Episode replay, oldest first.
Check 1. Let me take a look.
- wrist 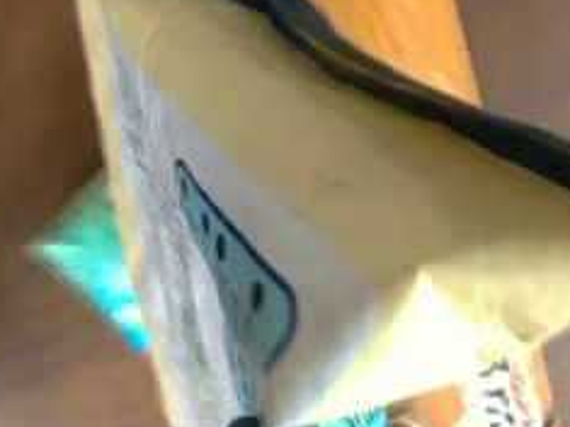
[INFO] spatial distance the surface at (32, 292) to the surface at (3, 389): 4 centimeters
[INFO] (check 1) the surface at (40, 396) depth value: 32 centimeters
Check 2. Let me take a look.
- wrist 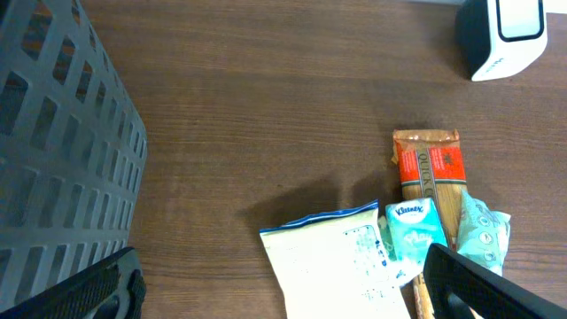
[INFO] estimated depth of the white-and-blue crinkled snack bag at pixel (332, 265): 31 centimeters
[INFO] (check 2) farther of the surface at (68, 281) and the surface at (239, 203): the surface at (239, 203)
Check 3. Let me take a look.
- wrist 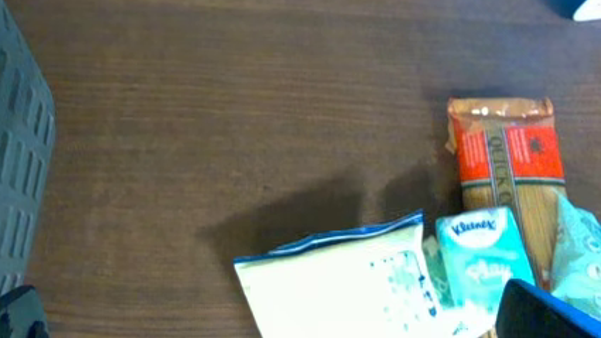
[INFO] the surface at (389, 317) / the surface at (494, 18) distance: 29 centimeters
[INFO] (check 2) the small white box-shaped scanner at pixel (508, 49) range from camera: 39 centimeters
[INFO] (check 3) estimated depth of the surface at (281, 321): 32 centimeters
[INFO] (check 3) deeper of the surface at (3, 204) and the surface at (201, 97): the surface at (201, 97)
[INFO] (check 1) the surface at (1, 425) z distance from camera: 32 centimeters
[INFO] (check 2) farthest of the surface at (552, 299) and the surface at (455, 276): the surface at (552, 299)
